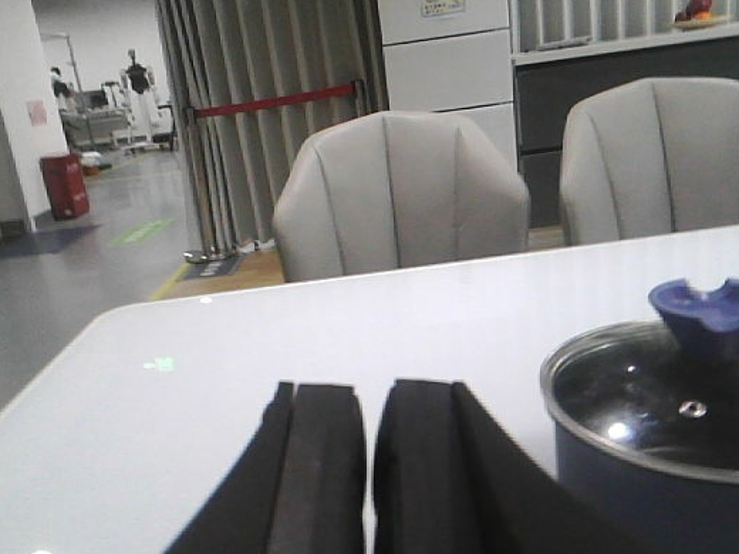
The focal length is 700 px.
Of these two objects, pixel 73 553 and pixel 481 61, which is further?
pixel 481 61

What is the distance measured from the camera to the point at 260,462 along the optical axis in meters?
0.095

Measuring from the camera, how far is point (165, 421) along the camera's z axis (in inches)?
23.14

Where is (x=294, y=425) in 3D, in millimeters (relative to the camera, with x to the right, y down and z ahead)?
(-11, 22, 105)

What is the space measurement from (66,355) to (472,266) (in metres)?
0.486

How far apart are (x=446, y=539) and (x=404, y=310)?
691 millimetres

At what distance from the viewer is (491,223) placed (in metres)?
1.283

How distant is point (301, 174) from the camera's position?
1.281 metres

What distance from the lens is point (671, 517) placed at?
30.9 centimetres

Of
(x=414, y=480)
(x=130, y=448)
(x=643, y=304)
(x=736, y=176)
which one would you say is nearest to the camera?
(x=414, y=480)

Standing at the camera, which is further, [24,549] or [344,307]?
[344,307]

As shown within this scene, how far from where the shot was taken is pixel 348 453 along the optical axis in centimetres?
10.0

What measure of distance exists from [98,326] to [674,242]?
714 millimetres

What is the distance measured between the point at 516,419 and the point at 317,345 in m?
0.252

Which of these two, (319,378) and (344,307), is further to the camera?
(344,307)

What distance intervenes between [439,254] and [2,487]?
3.088 feet

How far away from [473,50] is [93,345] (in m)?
2.473

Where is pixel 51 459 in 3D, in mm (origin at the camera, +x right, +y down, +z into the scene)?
(-242, 139, 541)

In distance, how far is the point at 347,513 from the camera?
89 mm

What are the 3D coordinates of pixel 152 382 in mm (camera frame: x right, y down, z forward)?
(-203, 99, 660)

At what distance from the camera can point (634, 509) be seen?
320 mm

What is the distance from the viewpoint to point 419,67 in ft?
9.577

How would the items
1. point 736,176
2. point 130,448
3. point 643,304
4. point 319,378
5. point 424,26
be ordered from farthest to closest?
1. point 424,26
2. point 736,176
3. point 643,304
4. point 319,378
5. point 130,448
